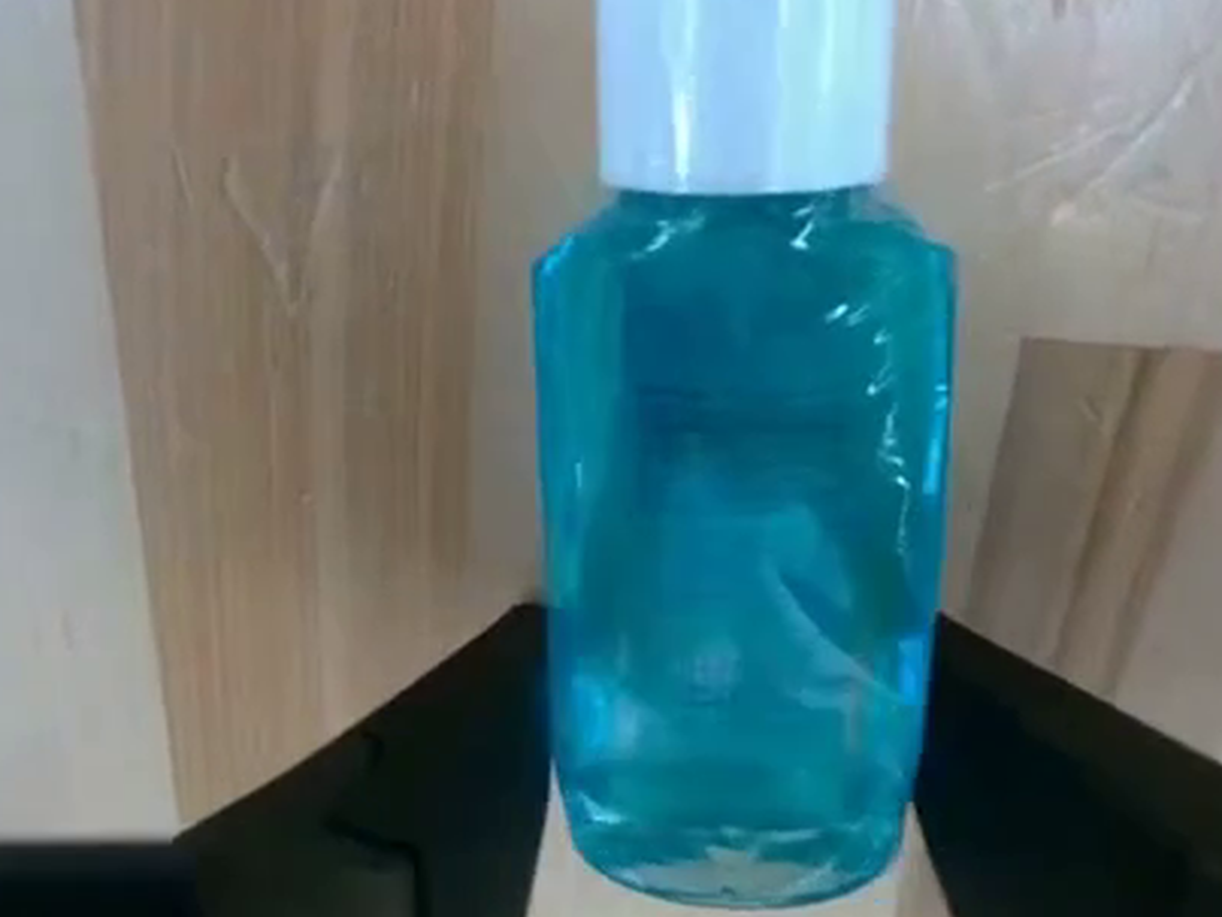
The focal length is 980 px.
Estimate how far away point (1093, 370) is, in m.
0.087
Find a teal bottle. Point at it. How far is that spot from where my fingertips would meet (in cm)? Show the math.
Where the fingertips would meet: pixel (726, 646), depth ~ 10.9 cm
Teal bottle: pixel (742, 298), depth ~ 7.2 cm
Ahead = object depth - fingertip depth = 7.2 - 10.9 = -3.7 cm
Right of the fingertips ~ -0.2 cm
Down from the fingertips ~ -3.2 cm
Distance = sqrt(ahead**2 + right**2 + down**2) = sqrt((-3.7)**2 + (-0.2)**2 + (-3.2)**2) = 4.9 cm
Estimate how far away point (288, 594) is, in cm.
9.4
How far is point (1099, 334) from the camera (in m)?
0.086
